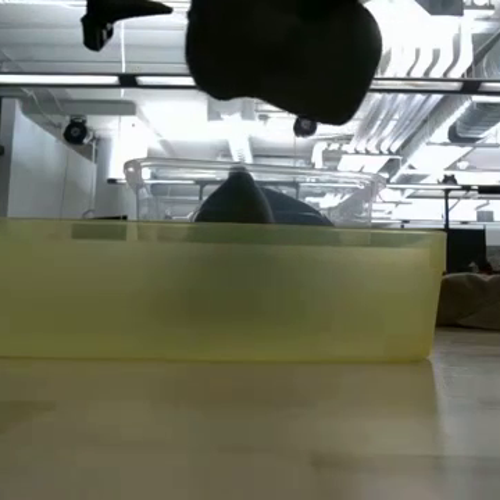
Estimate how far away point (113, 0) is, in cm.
50.5
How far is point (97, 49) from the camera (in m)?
0.53
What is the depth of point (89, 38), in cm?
52.2
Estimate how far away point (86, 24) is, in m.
0.51
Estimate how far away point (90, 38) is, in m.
0.52
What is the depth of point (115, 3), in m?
0.50
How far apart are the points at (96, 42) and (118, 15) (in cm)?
4.2
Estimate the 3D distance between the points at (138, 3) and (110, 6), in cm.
3.0
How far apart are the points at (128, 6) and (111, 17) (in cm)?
2.3
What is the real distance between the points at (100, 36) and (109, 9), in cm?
3.4
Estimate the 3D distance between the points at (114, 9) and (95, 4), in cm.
2.4
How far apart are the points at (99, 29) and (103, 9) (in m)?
0.02
